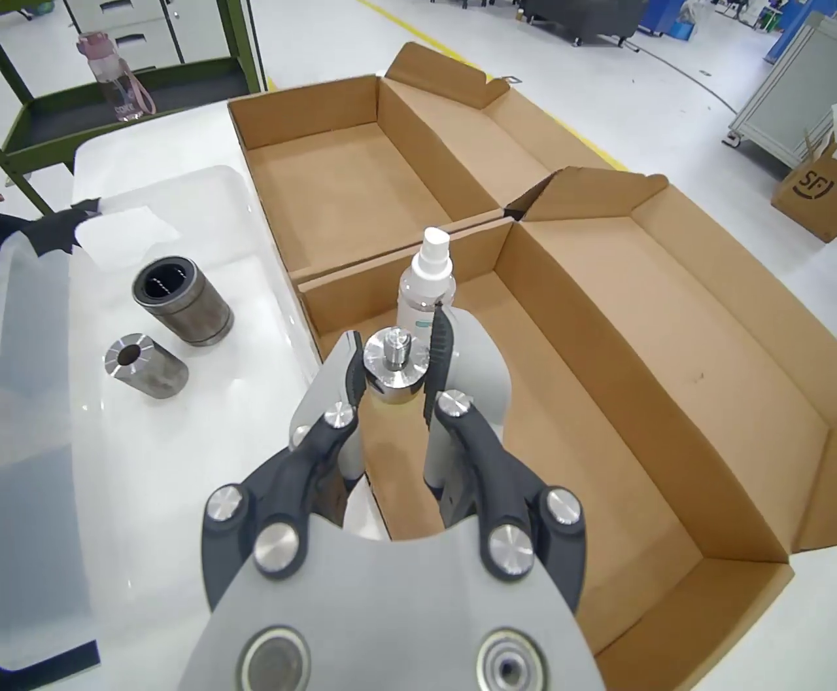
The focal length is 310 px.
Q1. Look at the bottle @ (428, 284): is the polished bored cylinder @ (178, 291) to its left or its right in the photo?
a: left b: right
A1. a

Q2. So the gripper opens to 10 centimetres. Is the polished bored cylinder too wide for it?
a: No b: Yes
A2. a

